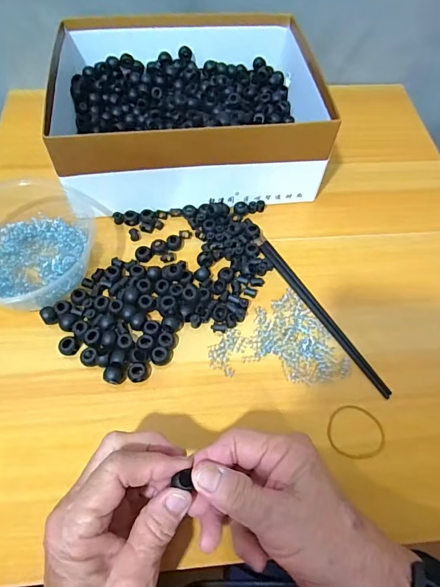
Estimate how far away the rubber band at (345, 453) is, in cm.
33.9
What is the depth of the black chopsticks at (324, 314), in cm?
39.4
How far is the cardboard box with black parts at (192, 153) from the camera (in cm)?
46.6
